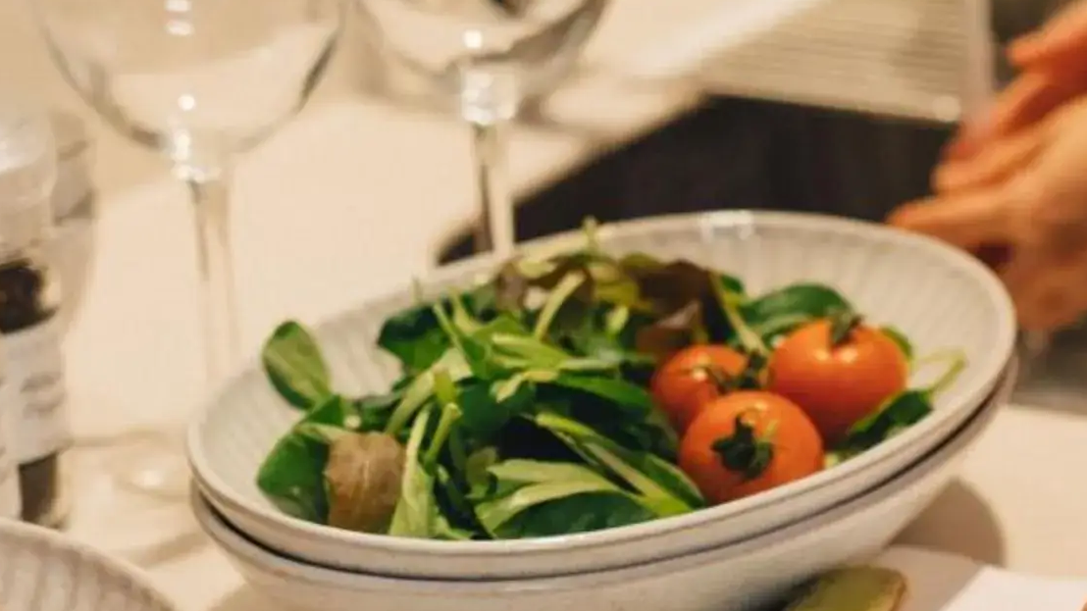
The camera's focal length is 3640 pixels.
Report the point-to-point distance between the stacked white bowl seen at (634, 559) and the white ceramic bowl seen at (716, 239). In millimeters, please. 248 mm.
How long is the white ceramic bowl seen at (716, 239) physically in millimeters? 250 mm.
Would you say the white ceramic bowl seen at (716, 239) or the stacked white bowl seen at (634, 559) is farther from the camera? The white ceramic bowl.
